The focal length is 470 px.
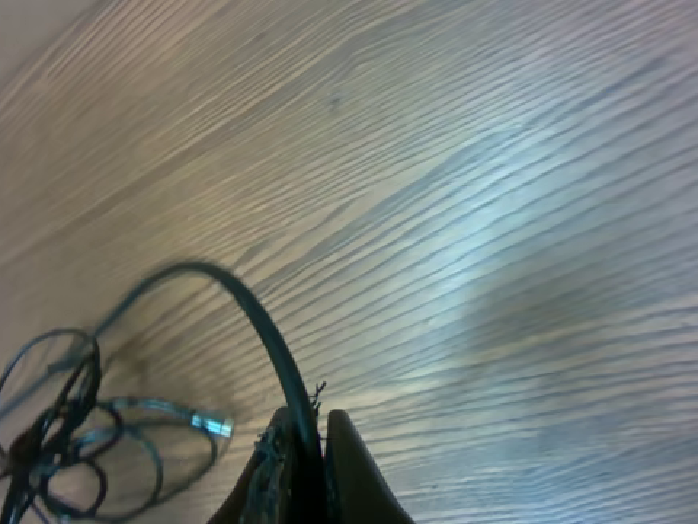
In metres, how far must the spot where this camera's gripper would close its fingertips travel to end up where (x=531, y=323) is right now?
0.218

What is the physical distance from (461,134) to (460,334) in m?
0.122

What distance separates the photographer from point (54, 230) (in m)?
0.409

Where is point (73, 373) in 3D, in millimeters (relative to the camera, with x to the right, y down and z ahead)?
(-243, 98, 401)

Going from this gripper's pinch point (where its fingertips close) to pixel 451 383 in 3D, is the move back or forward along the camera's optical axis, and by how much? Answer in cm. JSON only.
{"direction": "forward", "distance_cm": 20.2}

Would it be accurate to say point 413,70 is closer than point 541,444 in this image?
No

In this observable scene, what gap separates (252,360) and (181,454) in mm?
103

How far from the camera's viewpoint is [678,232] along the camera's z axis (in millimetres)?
258

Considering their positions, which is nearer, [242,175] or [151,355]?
[242,175]

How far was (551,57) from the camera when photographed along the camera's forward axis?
276mm

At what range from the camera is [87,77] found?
15.52 inches

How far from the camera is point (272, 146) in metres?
0.335

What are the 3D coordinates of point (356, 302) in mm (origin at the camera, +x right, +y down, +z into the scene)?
(5, 27, 316)

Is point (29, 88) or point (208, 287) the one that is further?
point (29, 88)

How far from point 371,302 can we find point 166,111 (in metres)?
0.223

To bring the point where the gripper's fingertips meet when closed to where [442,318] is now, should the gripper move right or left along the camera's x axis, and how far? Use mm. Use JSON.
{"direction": "right", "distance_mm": 64}

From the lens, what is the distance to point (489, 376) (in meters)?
0.290

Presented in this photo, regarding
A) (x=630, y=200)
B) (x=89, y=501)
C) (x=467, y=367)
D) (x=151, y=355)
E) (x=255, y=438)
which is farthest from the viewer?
(x=89, y=501)

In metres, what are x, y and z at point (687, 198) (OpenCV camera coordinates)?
(0.178, -0.033, 0.256)

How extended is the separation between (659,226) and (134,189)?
365 millimetres

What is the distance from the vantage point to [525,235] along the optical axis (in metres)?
0.282

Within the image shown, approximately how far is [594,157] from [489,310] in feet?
0.341

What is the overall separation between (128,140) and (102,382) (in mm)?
206

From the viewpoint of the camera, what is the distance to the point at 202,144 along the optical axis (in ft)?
1.166

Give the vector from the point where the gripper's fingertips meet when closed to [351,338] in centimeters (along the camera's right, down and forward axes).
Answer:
(0.7, 1.7, 22.3)

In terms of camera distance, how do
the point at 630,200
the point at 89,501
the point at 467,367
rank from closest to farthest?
the point at 630,200
the point at 467,367
the point at 89,501

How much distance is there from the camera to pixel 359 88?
0.314m
